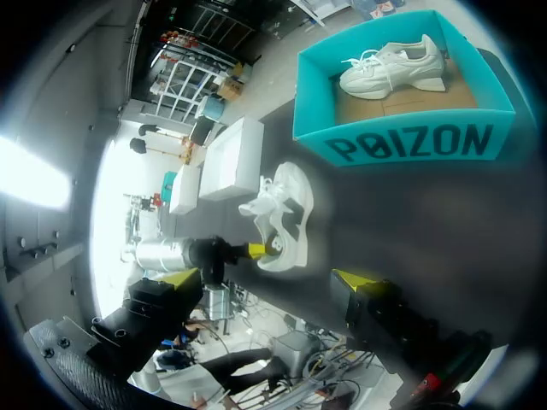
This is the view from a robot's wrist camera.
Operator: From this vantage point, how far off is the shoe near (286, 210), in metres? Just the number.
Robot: 0.433
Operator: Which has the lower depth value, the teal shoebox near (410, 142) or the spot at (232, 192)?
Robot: teal shoebox near (410, 142)
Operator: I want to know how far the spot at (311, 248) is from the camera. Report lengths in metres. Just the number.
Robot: 0.437
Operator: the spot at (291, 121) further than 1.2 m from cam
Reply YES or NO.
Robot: NO
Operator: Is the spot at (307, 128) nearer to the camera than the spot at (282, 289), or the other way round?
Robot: spot at (307, 128)
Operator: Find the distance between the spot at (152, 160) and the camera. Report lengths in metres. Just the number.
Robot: 3.783
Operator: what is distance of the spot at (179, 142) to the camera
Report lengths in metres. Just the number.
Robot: 4.276
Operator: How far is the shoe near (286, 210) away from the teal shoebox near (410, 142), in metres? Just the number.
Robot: 0.311
